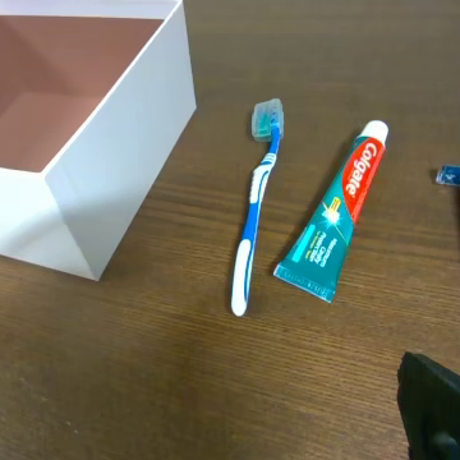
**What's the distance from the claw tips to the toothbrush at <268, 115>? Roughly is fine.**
Roughly 0.27 metres.

